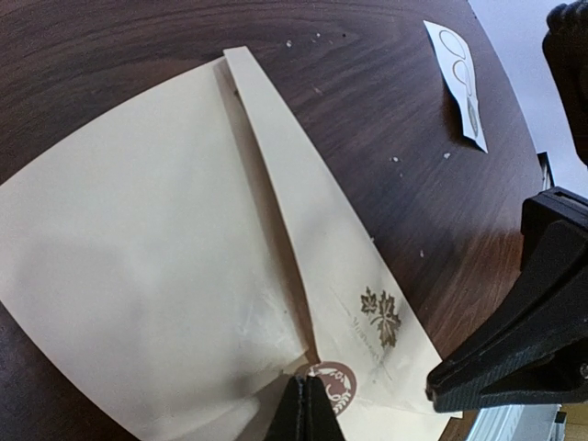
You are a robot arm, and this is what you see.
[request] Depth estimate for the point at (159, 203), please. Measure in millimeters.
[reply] ~79 millimeters
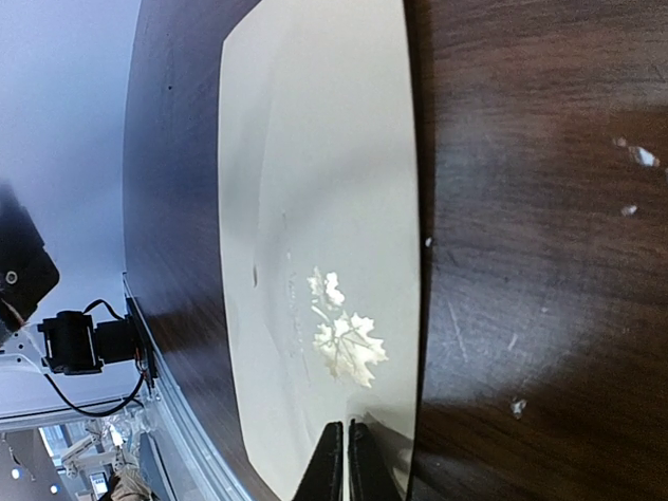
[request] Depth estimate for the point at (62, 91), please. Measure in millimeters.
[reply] ~483 millimeters
